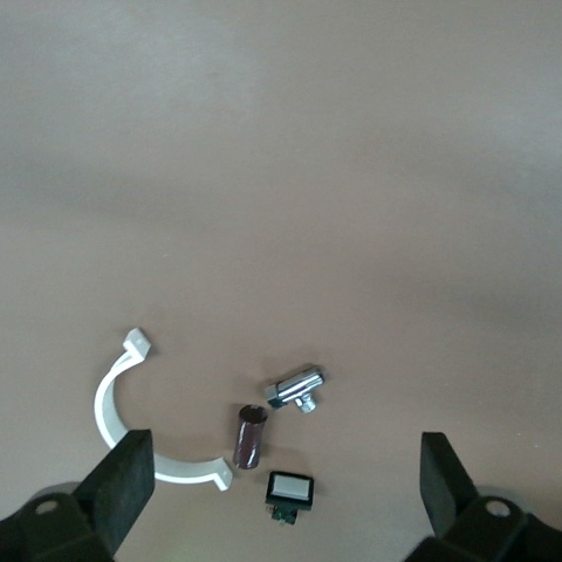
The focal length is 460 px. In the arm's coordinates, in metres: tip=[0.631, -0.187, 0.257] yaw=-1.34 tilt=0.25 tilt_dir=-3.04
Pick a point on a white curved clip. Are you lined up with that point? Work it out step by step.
White curved clip: at (169, 471)
Spot straight below the gripper: (312, 259)
Error right in the picture ~ -0.160 m
Error up in the picture ~ -0.237 m
Picture right, in the arm's axes = (cos(yaw), sin(yaw)) = (cos(-1.34), sin(-1.34)) = (0.229, -0.973)
Picture up, in the arm's axes = (-sin(yaw), cos(yaw)) = (0.973, 0.229)
Move = error right * picture right + error up * picture up = -0.160 * (0.229, -0.973) + (-0.237) * (0.973, 0.229) = (-0.267, 0.101) m
Target = tip + move = (0.631, -0.187) + (-0.267, 0.101) = (0.364, -0.086) m
Length of the move = sqrt((-0.267)**2 + 0.101**2) = 0.285 m
Lined up (within 0.02 m)? 0.285 >= 0.02, so no
